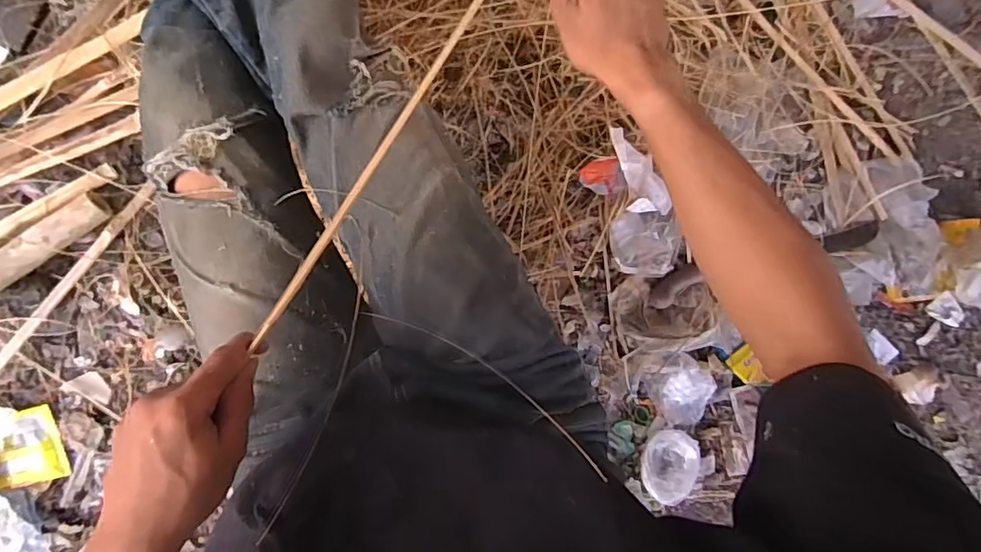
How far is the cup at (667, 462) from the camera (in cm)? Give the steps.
Edges: (670, 428), (671, 506)
Physical size: about 12.4 cm
Size in pixels = sqrt((671 - 670)^2 + (506 - 428)^2) = 78 px
Focal length: about 530 px
Distance from the camera = focal length * physical size / size in pixels = 530 * 12.4 / 78 = 84.3 cm
